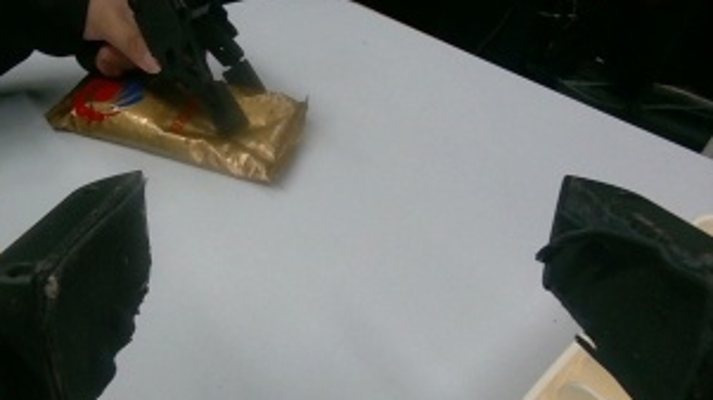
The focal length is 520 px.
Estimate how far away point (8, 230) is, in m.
0.32
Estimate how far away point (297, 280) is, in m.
0.30
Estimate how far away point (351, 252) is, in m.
0.32
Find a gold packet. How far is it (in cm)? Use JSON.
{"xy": [117, 112], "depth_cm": 39.3}
